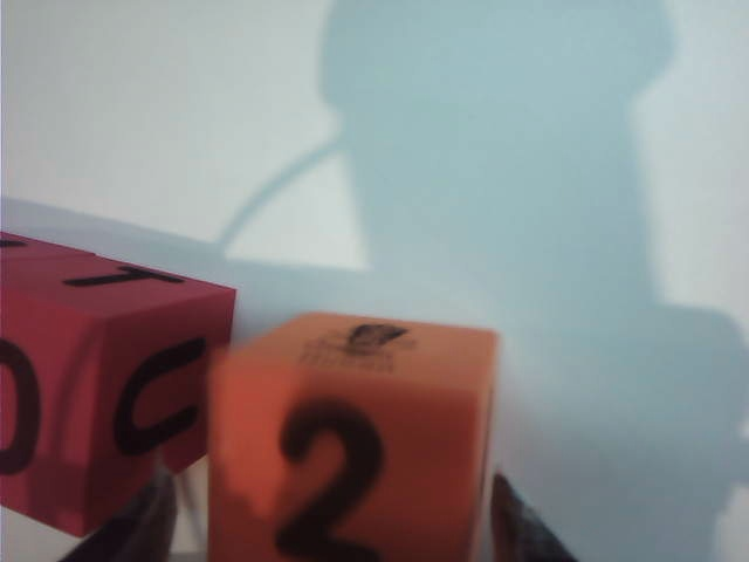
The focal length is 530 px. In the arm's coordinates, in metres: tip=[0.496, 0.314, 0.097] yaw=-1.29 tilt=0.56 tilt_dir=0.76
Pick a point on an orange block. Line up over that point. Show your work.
Orange block: pixel (352, 434)
Where the gripper would land: (331, 486)
Error right in the image ≈ 0.005 m
Error up in the image ≈ 0.010 m
Image right, in the arm's axes = (cos(yaw), sin(yaw)) = (cos(-1.29), sin(-1.29)) = (0.277, -0.961)
Image up, in the arm's axes = (-sin(yaw), cos(yaw)) = (0.961, 0.277)
Move = error right · image right + error up · image up = 0.005 · (0.277, -0.961) + 0.010 · (0.961, 0.277) = (0.011, -0.002) m
Goal = tip + move = (0.496, 0.314) + (0.011, -0.002) = (0.507, 0.312) m
Distance to move = √(0.011² + (-0.002)²) = 0.011 m
Lined up before the move (within 0.02 m)? 0.011 < 0.02, so yes
